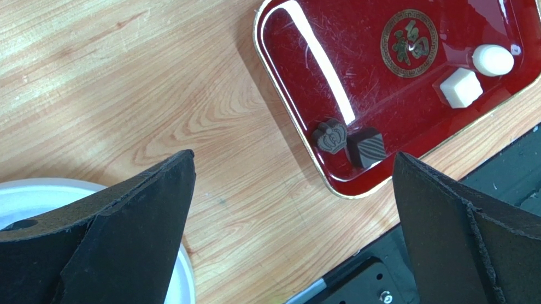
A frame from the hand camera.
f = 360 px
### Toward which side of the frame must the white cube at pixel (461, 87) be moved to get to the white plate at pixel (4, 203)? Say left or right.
left

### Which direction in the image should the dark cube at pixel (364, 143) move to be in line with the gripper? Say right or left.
left

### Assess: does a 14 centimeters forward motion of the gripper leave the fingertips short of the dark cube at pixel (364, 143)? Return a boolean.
false

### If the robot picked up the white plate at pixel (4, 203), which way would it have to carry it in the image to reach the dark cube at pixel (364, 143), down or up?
up

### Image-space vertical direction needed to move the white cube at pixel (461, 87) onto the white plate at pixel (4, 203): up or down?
down

